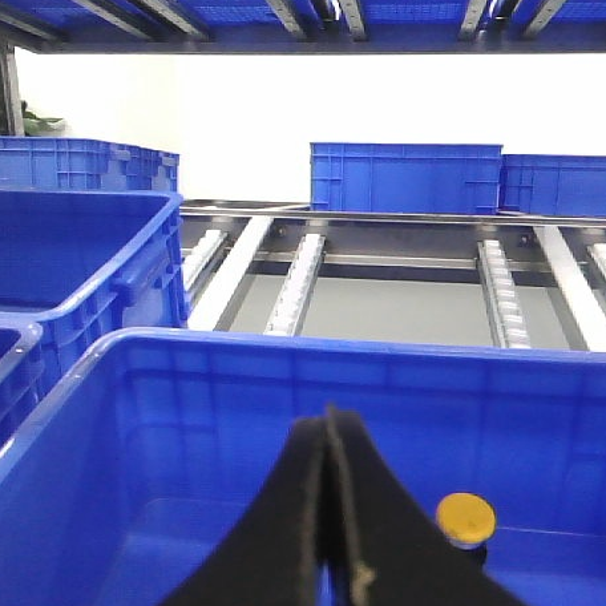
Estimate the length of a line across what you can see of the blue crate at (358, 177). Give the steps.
Actual size ≈ 41.3 cm
Opposite edges: (311, 177), (497, 179)
Size in pixels = √((497 − 311)² + (179 − 177)²) = 186 px
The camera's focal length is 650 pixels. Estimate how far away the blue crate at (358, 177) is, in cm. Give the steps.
Depth = focal length × actual size / size in pixels = 650 × 41.3 / 186 = 144.3 cm
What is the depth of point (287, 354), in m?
0.48
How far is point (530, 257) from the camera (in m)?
1.10
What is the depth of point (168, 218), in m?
0.73
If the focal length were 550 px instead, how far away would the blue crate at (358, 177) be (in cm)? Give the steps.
Depth = focal length × actual size / size in pixels = 550 × 41.3 / 186 = 122.1 cm
